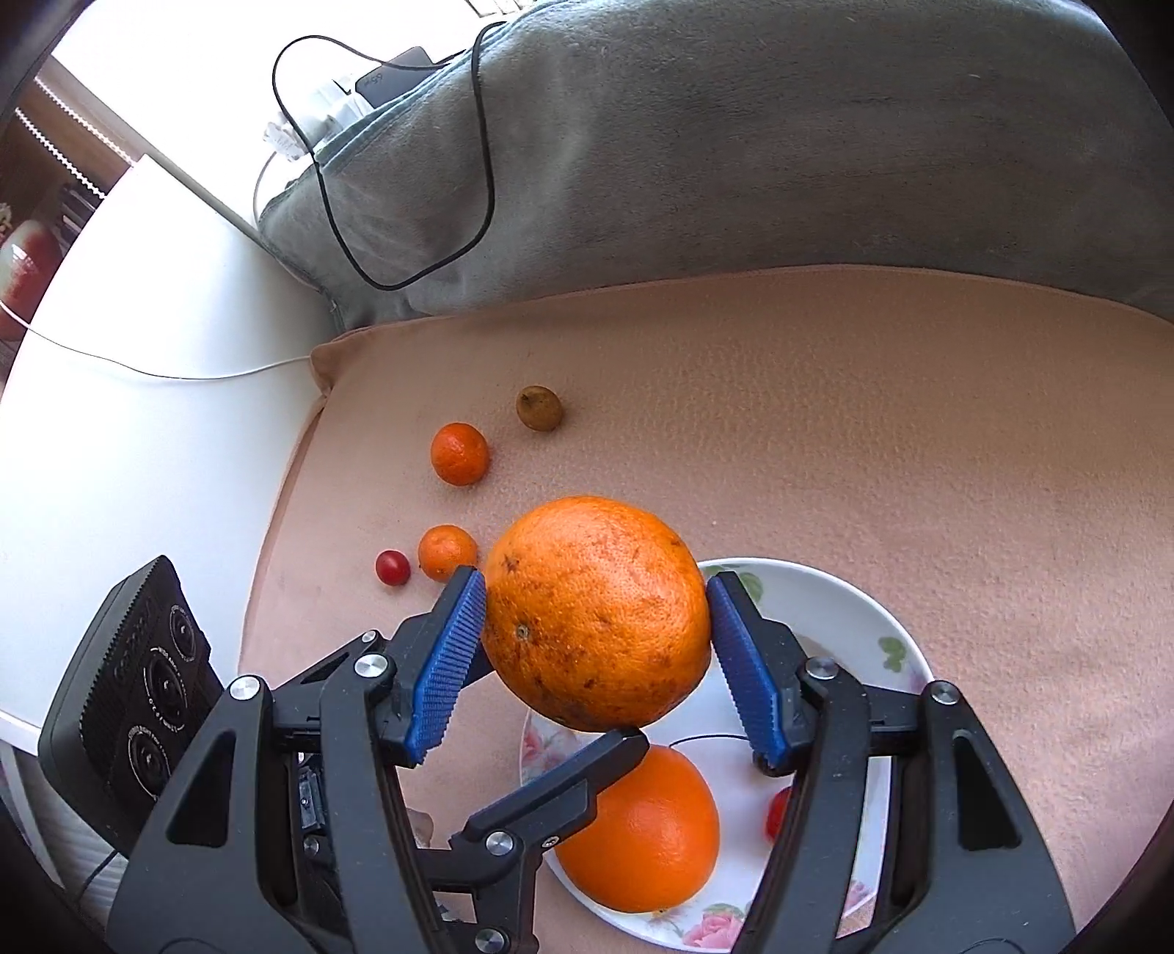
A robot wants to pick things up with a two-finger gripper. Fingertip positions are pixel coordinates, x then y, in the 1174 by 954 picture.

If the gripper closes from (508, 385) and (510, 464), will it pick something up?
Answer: No

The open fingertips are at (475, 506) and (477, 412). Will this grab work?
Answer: Yes

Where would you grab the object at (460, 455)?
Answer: [[444, 499], [492, 420]]

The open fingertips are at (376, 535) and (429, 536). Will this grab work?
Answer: No

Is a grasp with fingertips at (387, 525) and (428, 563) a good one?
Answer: No

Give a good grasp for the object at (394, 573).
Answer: [[390, 543], [401, 594]]

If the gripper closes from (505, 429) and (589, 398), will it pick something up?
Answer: Yes

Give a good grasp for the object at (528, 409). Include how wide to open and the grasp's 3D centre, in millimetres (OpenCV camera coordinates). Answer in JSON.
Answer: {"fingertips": [[519, 442], [570, 385]], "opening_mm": 48, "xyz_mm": [-29, -31, 283]}

